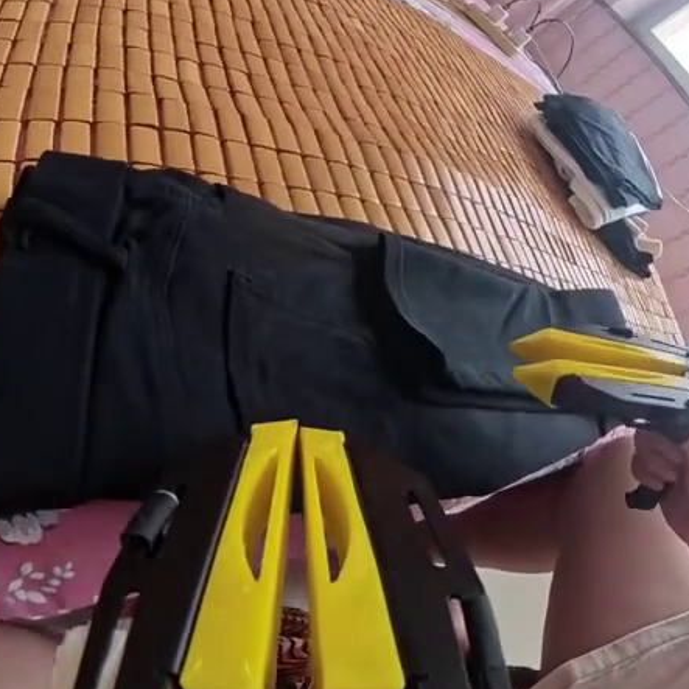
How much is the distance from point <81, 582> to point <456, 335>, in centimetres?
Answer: 30.0 centimetres
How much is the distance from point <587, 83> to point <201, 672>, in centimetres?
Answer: 209.5 centimetres
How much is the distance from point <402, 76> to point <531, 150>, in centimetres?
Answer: 30.8 centimetres
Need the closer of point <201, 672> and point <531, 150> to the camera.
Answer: point <201, 672>
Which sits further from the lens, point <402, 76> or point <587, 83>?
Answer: point <587, 83>
